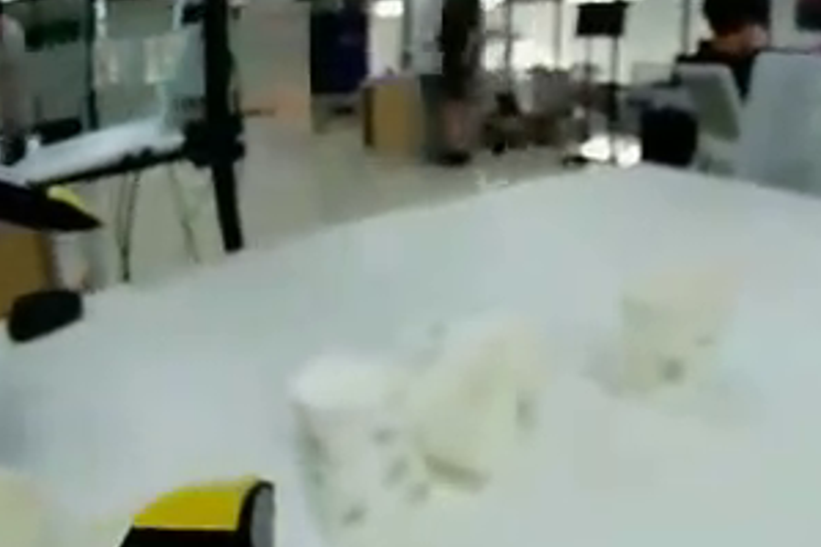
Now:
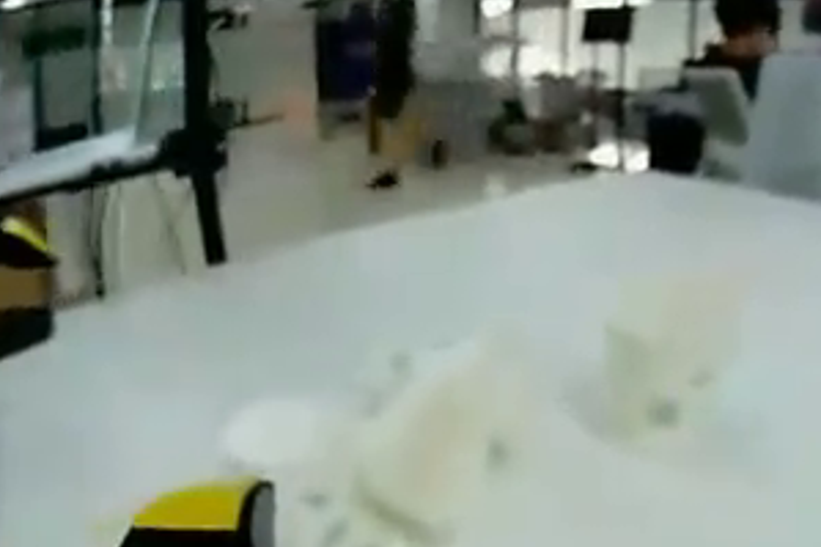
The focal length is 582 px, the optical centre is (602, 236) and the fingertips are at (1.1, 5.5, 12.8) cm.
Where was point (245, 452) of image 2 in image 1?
[285, 422]
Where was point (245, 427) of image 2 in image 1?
[284, 399]
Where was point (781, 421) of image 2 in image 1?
[779, 394]
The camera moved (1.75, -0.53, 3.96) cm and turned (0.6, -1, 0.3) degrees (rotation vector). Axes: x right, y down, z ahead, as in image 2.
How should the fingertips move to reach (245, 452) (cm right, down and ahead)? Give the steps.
In image 1: (285, 422)
Lens distortion: too large to triangulate
Depth ≈ 17.6 cm
Right of the camera ≈ -13.3 cm
Down from the camera ≈ 8.0 cm
Offset = (right, down, depth) - fingertips = (-13.3, 8.0, 17.6) - (1.1, 5.5, 12.8) = (-14.4, 2.5, 4.8) cm
Is that point where the fingertips would close? no
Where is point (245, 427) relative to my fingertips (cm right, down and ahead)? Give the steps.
In image 1: (284, 399)
Lens distortion: too large to triangulate
Depth ≈ 19.0 cm
Right of the camera ≈ -14.1 cm
Down from the camera ≈ 7.6 cm
Offset = (right, down, depth) - fingertips = (-14.1, 7.6, 19.0) - (1.1, 5.5, 12.8) = (-15.2, 2.1, 6.2) cm
Is that point where the fingertips would close? no
